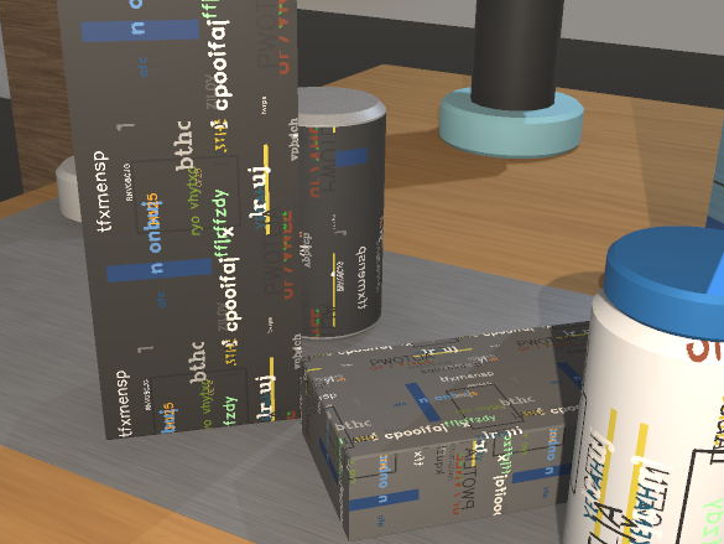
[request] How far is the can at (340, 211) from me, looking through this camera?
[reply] 19.1in or so.
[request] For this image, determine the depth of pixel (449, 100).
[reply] Close to 33.8in.
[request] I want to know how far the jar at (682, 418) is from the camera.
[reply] It's about 11.7in away.
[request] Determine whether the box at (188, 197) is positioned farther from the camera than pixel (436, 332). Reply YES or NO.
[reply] NO
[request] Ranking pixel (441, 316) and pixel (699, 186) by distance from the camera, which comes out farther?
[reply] Pixel (699, 186) is the more distant one.
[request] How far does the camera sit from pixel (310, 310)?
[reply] It's about 19.9in away.
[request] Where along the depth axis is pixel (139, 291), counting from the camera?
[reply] That's 16.0in.
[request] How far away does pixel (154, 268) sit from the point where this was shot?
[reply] The depth is 15.9in.
